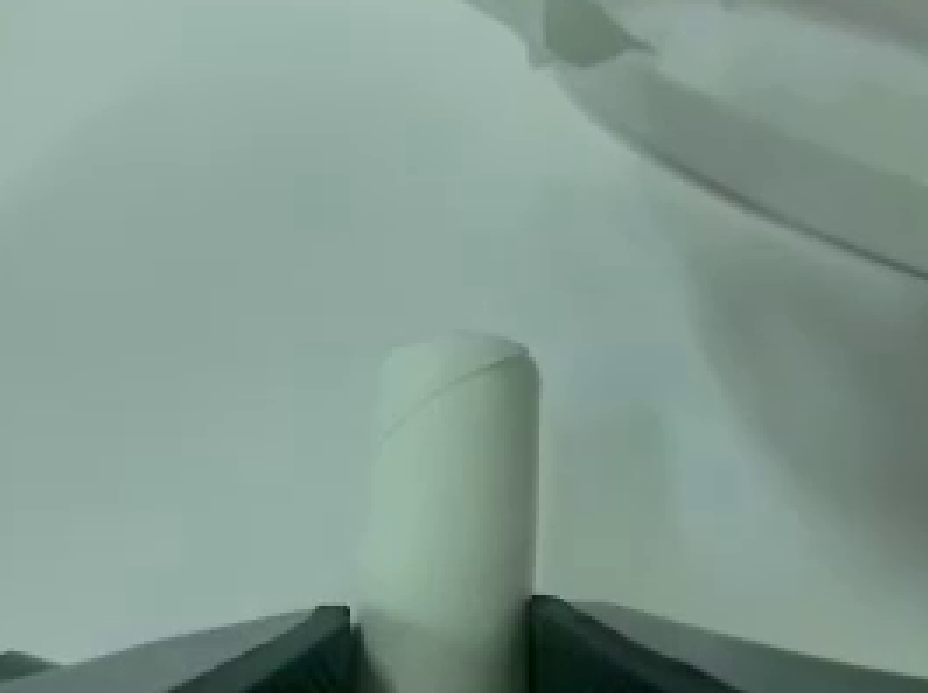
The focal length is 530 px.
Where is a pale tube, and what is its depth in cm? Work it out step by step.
Location: (456, 502)
Opposite edges: (358, 563), (532, 574)
Apparent size = √((532 - 358)² + (574 - 563)²) = 174 px
True size ≈ 4.0 cm
Distance = focal length × true size / apparent size = 530 × 4.0 / 174 = 12.2 cm
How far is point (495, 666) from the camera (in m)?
0.108
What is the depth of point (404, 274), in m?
0.281
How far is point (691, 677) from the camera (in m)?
0.071
